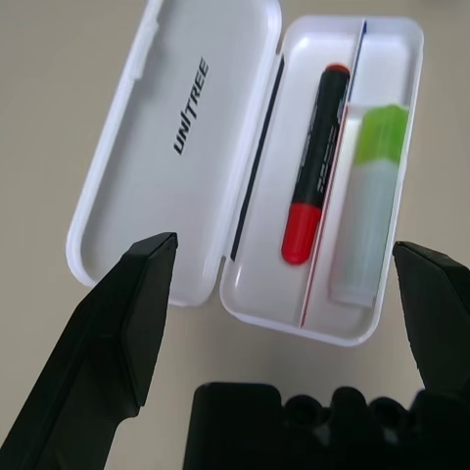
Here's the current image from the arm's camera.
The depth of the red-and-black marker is 21.7 cm.
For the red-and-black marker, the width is 1.7 cm.
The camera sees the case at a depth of 20.6 cm.
